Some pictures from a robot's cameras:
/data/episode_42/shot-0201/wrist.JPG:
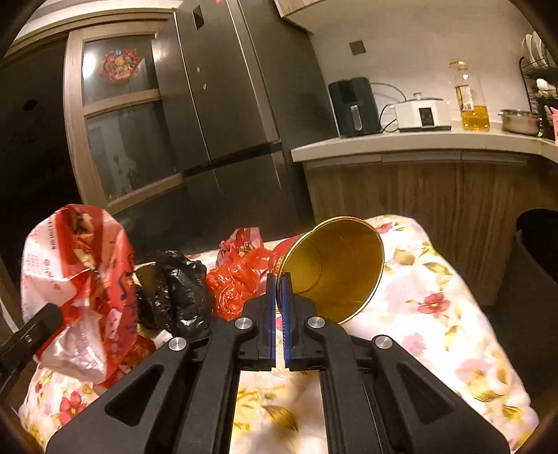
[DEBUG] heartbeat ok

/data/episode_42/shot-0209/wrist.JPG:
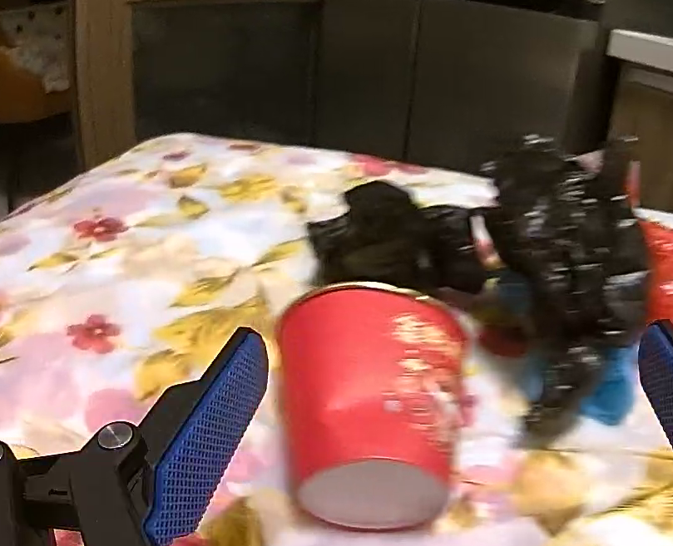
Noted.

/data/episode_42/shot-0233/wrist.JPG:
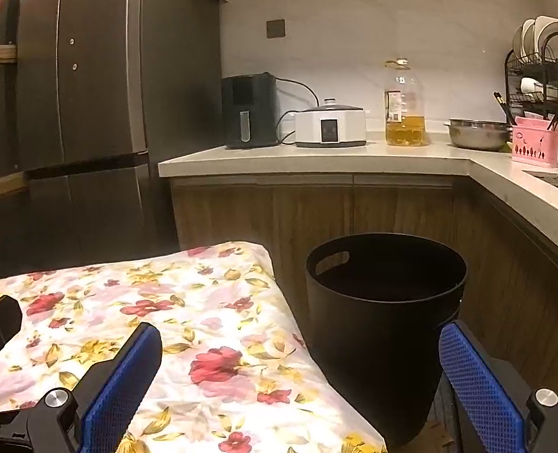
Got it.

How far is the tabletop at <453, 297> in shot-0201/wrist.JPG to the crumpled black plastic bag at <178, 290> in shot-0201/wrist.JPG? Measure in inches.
About 12 inches apart.

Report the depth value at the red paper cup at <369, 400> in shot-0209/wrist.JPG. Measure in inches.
About 6 inches.

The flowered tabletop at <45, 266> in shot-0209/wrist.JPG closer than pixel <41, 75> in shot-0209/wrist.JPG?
Yes

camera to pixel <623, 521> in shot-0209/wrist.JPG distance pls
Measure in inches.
I'd estimate 6 inches.

